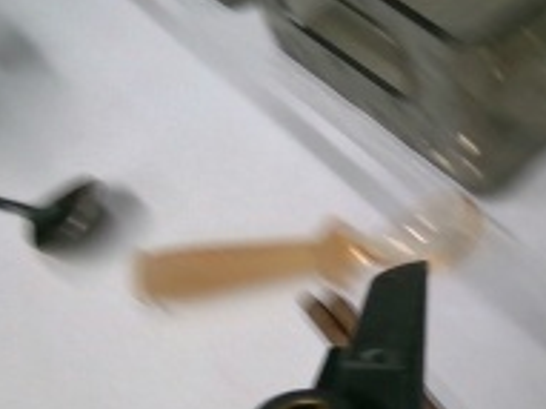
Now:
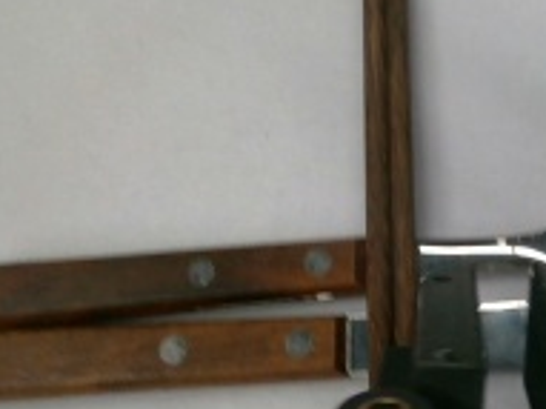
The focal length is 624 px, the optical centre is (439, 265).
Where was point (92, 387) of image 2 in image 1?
out of view
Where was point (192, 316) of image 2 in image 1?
out of view
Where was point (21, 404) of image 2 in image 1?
out of view
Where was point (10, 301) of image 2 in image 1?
out of view
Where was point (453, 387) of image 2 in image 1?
on the gripper
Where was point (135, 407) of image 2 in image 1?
out of view
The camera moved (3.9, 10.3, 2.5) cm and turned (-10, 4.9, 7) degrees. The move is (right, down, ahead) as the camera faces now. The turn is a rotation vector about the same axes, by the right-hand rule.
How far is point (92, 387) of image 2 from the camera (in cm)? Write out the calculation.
Same point in image 1: out of view, so can't triangulate
Estimated depth ≈ 13.3 cm
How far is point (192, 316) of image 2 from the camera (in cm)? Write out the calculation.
Same point in image 1: out of view, so can't triangulate
Estimated depth ≈ 14.1 cm
